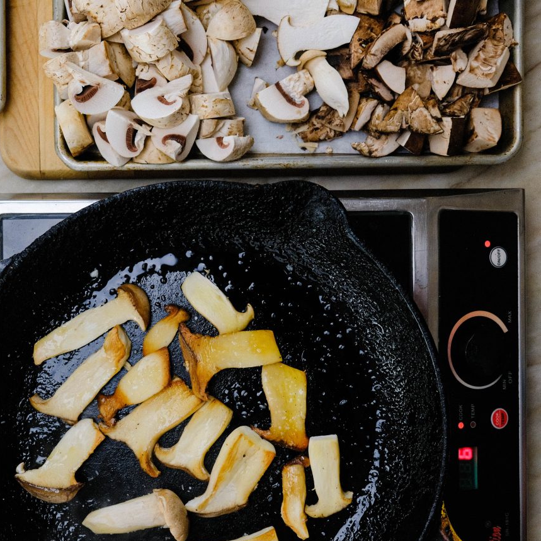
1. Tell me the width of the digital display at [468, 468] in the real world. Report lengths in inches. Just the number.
0.5
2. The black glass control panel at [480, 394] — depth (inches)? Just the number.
22.6
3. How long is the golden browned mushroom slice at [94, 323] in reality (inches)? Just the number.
3.2
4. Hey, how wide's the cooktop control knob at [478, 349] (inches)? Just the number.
2.0
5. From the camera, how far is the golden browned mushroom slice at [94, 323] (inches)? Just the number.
22.1
